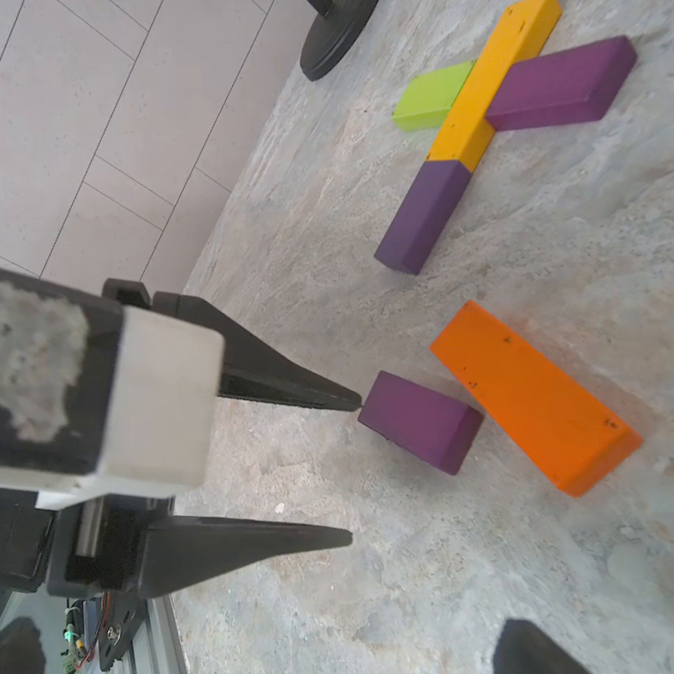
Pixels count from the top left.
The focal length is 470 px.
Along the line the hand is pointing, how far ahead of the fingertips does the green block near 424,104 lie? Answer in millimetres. 292 millimetres from the fingertips.
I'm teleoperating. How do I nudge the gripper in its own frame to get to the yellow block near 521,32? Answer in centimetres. Move the gripper 13.8 centimetres right, 13.0 centimetres up and 24.9 centimetres forward.
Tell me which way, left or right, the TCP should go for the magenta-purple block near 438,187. I'm going with right.
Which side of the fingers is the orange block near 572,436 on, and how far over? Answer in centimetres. For the orange block near 572,436: 10.6 centimetres right.
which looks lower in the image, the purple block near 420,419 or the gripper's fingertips In the image, the gripper's fingertips appear lower than the purple block near 420,419.
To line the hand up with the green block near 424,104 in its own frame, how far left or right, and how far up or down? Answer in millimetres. The in-plane displacement from the gripper axis to the green block near 424,104 amounts to 102 millimetres right and 99 millimetres up.
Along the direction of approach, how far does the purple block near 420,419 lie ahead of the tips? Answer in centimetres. The purple block near 420,419: 12.8 centimetres.
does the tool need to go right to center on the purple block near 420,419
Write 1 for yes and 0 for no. 1
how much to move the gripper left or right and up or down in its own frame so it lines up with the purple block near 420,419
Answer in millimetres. It's 71 millimetres right and 30 millimetres down.
